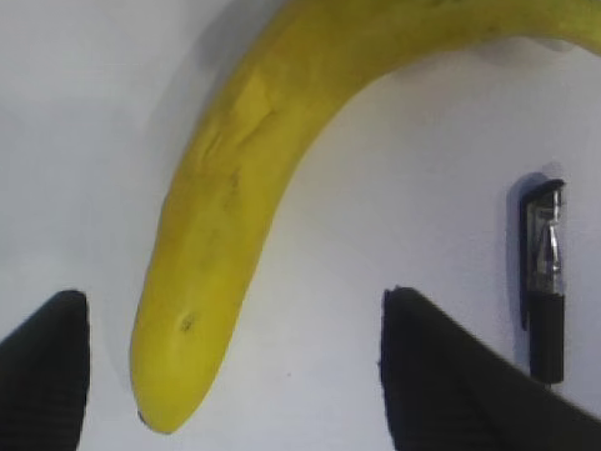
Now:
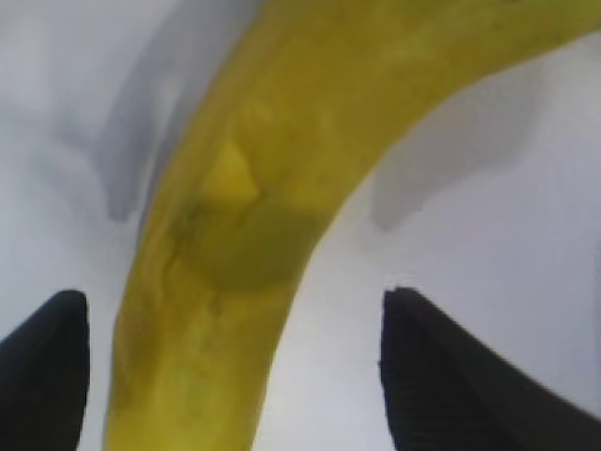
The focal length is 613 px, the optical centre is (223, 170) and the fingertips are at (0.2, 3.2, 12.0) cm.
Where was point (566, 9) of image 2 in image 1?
[468, 15]
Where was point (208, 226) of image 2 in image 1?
[236, 128]
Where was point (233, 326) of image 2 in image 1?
[243, 194]
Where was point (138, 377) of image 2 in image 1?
[178, 227]
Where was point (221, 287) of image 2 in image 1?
[239, 167]
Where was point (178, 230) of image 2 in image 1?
[217, 129]
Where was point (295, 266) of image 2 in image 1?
[288, 166]
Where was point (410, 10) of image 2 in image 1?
[372, 6]
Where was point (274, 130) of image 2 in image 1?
[283, 71]
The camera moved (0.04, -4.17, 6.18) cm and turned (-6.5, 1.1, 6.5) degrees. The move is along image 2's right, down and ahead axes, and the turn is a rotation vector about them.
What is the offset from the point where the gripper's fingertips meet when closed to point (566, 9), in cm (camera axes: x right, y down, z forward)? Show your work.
Match in image 1: (468, 15)
Lens distortion: small
Corrected for the turn = (468, 15) rotated by (6.5, -1.1, -6.5) degrees = (440, -87)
Parallax in x = 440 − 566 = -126 px
Pixels from centre = 440 − 223 = 217 px
Depth = (focal length × move right − pixels from centre × move ahead) / parallax = (613 × 0.04 − 217 × 6.18) / (-126) = (24.52 − 1341.06) / (-126) = -1316.54 / (-126) = 10.4 cm
Right of the camera = (x − centre x) × depth / focal length = (566 − 223) × 10.4 / 613 = 5.8 cm
Down from the camera = (y − centre y) × depth / focal length = (9 − 170) × 10.4 / 613 = -2.7 cm
Offset = (right, down, depth) − fingertips = (5.8, -2.7, 10.4) − (0.2, 3.2, 12.0) = (5.6, -5.9, -1.6) cm
Would closing now pinch that exact spot? no
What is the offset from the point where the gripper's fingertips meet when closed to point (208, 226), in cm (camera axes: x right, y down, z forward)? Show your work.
Match in image 1: (236, 128)
Lens distortion: small
Corrected for the turn = (236, 128) rotated by (6.5, -1.1, -6.5) degrees = (215, 57)
Parallax in y = 57 − 226 = -169 px
Pixels from centre = 57 − 170 = -113 px
Depth = (focal length × move down − pixels from centre × move ahead) / parallax = (613 × (-4.17) − (-113) × 6.18) / (-169) = (-2556.21 − (-698.34)) / (-169) = -1857.87 / (-169) = 11.0 cm
Right of the camera = (x − centre x) × depth / focal length = (208 − 223) × 11.0 / 613 = -0.3 cm
Down from the camera = (y − centre y) × depth / focal length = (226 − 170) × 11.0 / 613 = 1.0 cm
Offset = (right, down, depth) − fingertips = (-0.3, 1.0, 11.0) − (0.2, 3.2, 12.0) = (-0.5, -2.2, -1.0) cm
Would closing now pinch that exact spot? no
